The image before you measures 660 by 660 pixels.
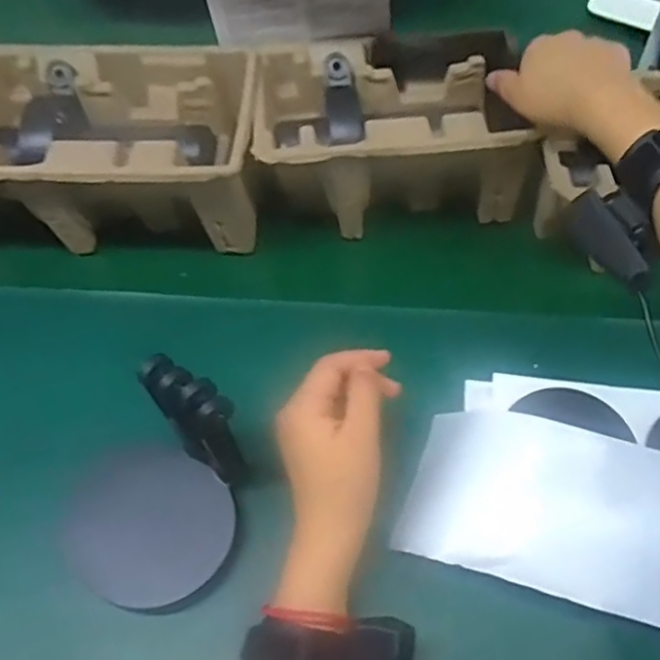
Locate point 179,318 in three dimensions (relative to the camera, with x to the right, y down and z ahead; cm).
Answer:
(-11.5, -0.7, 52.7)

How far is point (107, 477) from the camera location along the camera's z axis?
1.524 feet

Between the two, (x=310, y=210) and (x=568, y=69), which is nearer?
(x=568, y=69)

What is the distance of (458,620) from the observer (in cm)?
43.6

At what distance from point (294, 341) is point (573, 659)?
1.018 ft

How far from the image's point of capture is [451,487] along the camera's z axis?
1.340 ft

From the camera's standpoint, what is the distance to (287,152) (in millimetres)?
493

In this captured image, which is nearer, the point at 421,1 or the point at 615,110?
the point at 615,110

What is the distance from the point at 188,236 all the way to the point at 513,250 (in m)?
0.296

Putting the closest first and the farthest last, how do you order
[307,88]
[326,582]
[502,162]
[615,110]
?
[326,582] → [615,110] → [502,162] → [307,88]

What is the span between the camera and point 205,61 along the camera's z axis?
561 millimetres

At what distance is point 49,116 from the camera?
0.561 metres

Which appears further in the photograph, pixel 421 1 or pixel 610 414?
pixel 421 1

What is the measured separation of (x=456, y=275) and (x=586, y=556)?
315 mm

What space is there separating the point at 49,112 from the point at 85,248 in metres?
0.109

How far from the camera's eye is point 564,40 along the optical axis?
1.491 feet

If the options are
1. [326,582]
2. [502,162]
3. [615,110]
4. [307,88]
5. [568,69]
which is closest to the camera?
[326,582]

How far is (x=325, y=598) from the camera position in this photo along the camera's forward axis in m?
0.343

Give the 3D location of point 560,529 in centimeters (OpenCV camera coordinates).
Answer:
(14.5, 12.6, 37.8)

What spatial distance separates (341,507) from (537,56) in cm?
33.9

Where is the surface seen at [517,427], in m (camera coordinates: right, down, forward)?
(0.125, 0.065, 0.407)

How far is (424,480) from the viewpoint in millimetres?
424

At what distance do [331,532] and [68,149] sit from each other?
1.136 ft
